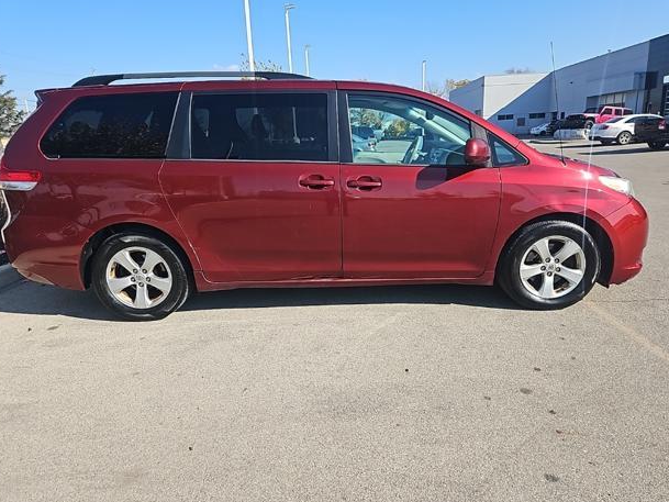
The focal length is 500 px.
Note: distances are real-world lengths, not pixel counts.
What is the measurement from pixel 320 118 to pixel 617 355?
9.04 ft

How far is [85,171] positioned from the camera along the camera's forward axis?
3.93 meters

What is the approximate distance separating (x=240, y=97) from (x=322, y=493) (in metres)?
2.97

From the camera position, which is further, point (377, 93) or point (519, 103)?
point (519, 103)

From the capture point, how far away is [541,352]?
11.4 feet

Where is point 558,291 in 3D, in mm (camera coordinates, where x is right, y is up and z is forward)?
(1868, -339, 4156)

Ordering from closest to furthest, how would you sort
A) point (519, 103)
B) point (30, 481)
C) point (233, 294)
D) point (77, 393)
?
point (30, 481), point (77, 393), point (233, 294), point (519, 103)

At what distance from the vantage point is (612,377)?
3111mm

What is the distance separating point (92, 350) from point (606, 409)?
3454 millimetres

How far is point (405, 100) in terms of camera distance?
13.2 ft

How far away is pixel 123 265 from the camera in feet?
13.4

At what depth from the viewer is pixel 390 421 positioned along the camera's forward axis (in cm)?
274

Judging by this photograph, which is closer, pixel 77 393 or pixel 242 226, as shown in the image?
pixel 77 393

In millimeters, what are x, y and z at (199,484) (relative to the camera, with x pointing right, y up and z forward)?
(-631, -1093, 2322)

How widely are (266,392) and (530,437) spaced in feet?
4.98

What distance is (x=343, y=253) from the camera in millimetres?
4023

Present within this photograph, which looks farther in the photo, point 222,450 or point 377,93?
point 377,93

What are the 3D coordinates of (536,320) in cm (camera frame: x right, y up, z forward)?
(162, -56, 399)

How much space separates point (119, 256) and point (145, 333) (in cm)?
67

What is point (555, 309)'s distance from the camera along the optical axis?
13.7 feet

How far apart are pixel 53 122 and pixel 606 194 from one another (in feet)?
14.8

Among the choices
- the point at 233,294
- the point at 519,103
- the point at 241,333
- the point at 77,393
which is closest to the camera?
the point at 77,393

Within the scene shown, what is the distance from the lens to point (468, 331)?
381 centimetres
